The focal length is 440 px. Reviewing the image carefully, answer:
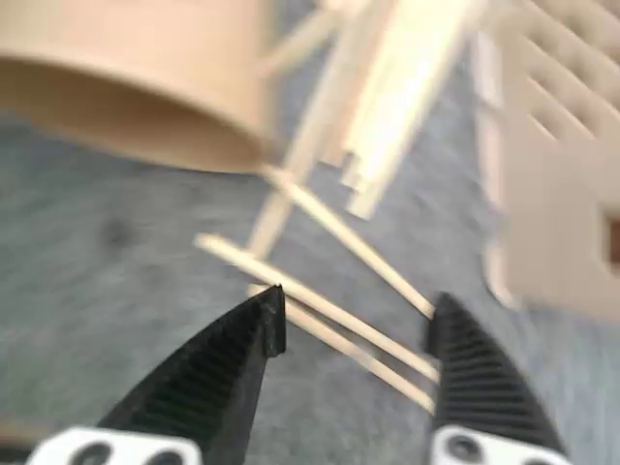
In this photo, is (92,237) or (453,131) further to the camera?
(453,131)

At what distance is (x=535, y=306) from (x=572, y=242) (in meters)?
0.074

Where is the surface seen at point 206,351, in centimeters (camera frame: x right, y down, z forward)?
(-2.3, 2.8, 10.1)

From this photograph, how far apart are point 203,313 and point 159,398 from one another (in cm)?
8.0

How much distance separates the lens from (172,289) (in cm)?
16.2

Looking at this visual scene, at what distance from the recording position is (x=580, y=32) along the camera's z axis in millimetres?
167

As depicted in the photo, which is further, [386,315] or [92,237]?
[386,315]

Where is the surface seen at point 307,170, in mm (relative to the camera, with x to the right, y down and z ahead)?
(1, -24, 183)

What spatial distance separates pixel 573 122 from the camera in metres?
0.175

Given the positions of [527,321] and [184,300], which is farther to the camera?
[527,321]

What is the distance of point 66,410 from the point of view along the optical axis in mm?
148

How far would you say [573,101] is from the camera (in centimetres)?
17.4

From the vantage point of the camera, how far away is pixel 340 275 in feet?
0.627

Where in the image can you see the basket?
(562, 146)

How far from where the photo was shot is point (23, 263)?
14.2 centimetres

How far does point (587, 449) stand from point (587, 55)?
0.236 metres

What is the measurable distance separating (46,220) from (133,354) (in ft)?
0.177

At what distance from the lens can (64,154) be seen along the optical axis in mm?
146
